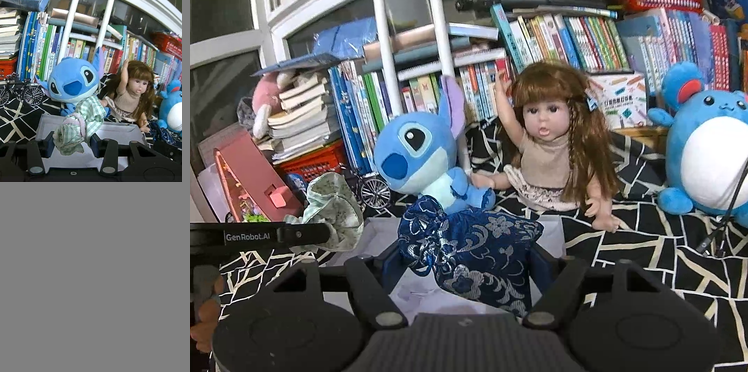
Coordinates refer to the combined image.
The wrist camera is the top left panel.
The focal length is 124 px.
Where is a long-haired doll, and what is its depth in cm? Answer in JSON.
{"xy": [132, 96], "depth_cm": 39.6}
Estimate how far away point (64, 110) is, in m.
0.37
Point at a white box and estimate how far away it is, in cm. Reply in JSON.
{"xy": [120, 132], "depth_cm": 36.4}
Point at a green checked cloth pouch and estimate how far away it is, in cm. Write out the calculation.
Pixel: (82, 122)
Edge pixels: (67, 115), (91, 135)
Size in pixels = √((91 - 67)² + (135 - 115)²) = 31 px
Real size ≈ 3.5 cm
Depth = focal length · real size / size in pixels = 124 · 3.5 / 31 = 14.0 cm
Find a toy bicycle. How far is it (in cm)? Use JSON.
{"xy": [17, 94], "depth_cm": 37.1}
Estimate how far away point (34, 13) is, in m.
0.28
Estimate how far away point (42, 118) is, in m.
0.32
